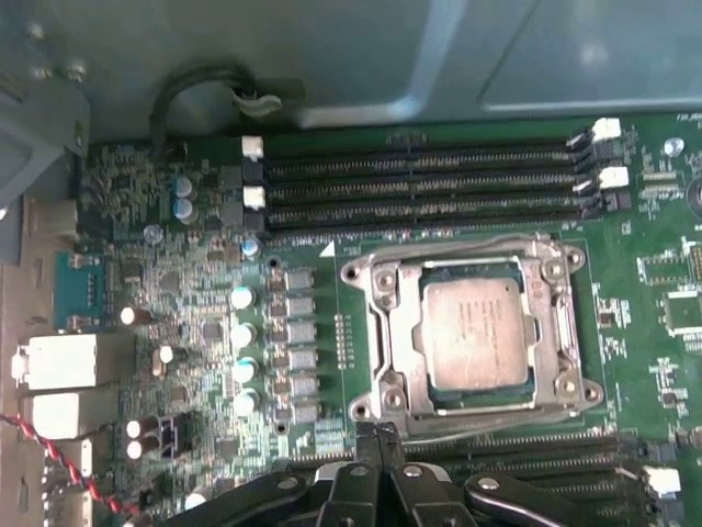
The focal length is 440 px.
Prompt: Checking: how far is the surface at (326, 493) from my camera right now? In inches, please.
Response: Roughly 4.1 in.

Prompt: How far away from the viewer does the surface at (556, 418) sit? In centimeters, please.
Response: The surface at (556, 418) sits about 17.2 cm away.

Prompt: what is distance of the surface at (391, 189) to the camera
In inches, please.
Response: 7.2 in.

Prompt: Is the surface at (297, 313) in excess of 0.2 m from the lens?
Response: no

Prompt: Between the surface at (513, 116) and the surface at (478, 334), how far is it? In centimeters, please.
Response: I'd say 9.6 cm.

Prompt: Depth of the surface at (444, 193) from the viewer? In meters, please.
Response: About 0.183 m.

